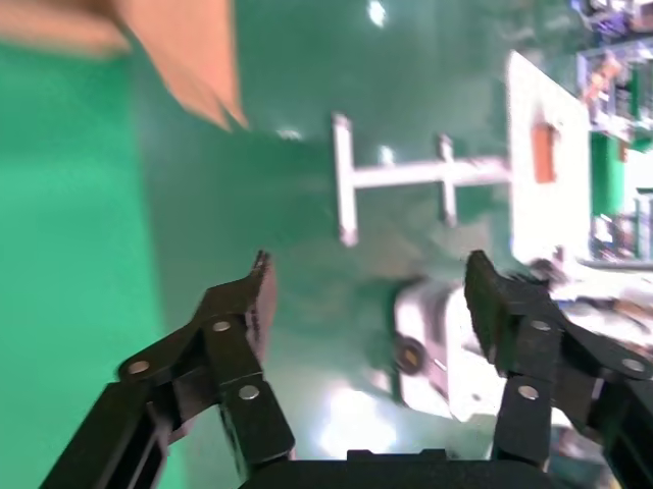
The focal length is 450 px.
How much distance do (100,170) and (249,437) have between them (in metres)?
0.307

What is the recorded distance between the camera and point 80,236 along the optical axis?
32.0 cm

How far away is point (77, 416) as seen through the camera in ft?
1.046

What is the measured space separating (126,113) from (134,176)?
4.8 centimetres

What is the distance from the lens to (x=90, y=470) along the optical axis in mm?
77

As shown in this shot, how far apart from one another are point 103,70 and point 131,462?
0.323m

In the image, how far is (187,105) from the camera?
1.276ft

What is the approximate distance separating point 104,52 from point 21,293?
181 mm

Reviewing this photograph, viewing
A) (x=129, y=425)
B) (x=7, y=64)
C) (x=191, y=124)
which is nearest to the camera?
(x=129, y=425)

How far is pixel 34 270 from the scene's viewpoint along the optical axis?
296mm

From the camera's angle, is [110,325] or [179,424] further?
[110,325]

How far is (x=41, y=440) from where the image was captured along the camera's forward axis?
301mm

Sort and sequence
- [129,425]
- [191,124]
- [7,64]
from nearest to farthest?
[129,425], [7,64], [191,124]

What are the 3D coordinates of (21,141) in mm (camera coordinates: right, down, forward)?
(-195, -66, 290)

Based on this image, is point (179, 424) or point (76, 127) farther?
point (76, 127)

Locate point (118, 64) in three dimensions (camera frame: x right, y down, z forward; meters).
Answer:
(-0.156, -0.136, 0.340)

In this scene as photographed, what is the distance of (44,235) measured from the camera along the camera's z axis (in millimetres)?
301

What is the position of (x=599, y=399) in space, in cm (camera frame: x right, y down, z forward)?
(6.3, 3.6, 10.0)

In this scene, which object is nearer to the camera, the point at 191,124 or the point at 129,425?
the point at 129,425

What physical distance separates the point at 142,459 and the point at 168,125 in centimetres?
33.3

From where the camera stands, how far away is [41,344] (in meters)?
0.300

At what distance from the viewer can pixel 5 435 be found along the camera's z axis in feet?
0.936

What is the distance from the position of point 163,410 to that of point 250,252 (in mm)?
352
